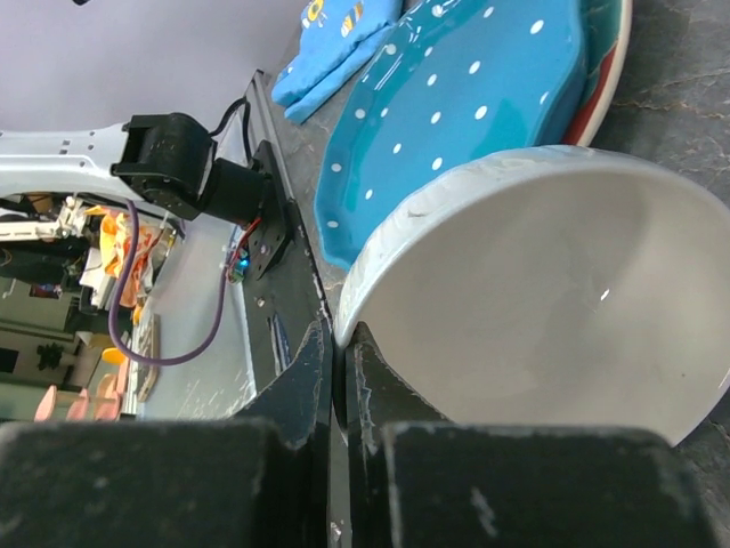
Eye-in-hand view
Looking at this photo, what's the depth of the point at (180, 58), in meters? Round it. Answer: Around 0.71 meters.
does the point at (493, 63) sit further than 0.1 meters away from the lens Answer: yes
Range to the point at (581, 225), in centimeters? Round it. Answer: It's about 16 centimeters away.
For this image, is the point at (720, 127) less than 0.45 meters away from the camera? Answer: yes
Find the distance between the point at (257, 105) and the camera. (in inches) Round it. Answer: That's 27 inches.
